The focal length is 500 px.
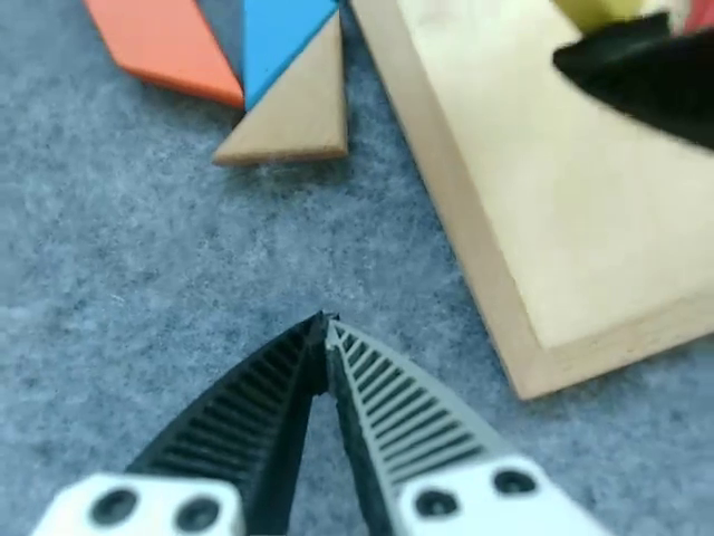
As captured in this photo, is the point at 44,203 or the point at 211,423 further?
the point at 44,203

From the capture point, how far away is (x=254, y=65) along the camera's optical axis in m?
0.130

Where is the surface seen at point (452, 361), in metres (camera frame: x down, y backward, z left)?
(0.023, -0.129, -0.024)

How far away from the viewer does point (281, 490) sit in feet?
0.303

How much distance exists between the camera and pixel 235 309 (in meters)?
0.137

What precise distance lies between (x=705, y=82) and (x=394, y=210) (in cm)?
7.4

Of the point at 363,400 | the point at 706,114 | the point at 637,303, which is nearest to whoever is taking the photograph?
the point at 706,114

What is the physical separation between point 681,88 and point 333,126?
0.075m

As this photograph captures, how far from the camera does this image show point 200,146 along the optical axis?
140 mm

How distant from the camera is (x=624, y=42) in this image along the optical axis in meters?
0.087

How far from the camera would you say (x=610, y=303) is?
0.123 meters

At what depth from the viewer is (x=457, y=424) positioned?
88 millimetres

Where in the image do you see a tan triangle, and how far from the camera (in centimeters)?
[292, 112], 12.8 centimeters

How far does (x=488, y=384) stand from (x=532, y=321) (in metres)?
0.020

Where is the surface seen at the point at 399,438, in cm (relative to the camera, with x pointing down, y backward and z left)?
(2.9, -8.6, -0.7)

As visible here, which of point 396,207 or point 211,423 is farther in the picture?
point 396,207

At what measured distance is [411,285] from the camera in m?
0.132
